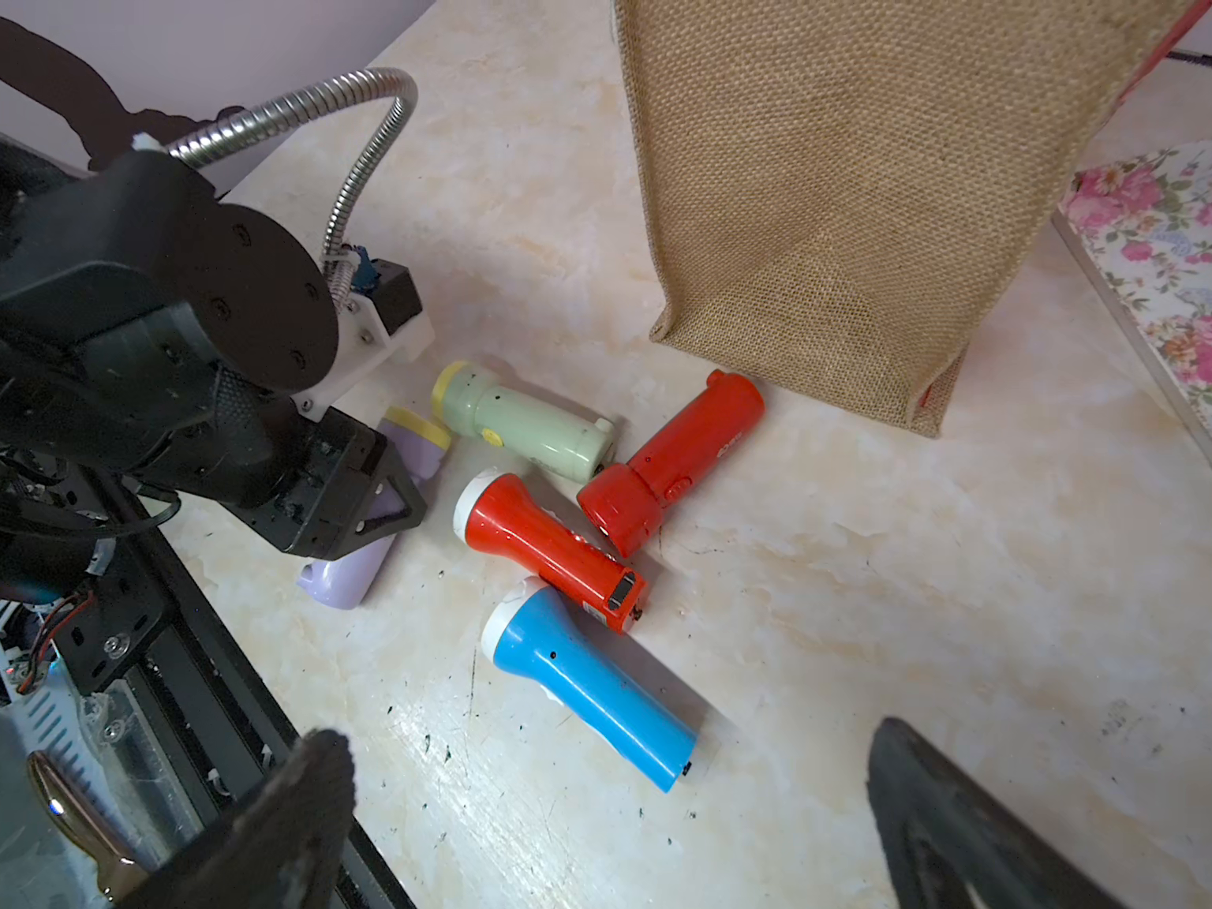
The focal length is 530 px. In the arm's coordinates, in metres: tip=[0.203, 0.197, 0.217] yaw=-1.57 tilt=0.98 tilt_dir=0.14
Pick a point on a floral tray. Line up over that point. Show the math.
Floral tray: at (1210, 307)
Where the gripper would land: (687, 764)
Error right in the image ~ 0.313 m
Error up in the image ~ 0.218 m
Image right, in the arm's axes = (cos(yaw), sin(yaw)) = (cos(-1.57), sin(-1.57)) = (0.001, -1.000)
Image up, in the arm's axes = (-sin(yaw), cos(yaw)) = (1.000, 0.001)
Move = error right * image right + error up * image up = 0.313 * (0.001, -1.000) + 0.218 * (1.000, 0.001) = (0.218, -0.313) m
Goal = tip + move = (0.203, 0.197) + (0.218, -0.313) = (0.421, -0.116) m
Length of the move = sqrt(0.218**2 + (-0.313)**2) = 0.381 m
Lined up to begin with (within 0.02 m)? 0.381 >= 0.02, so no
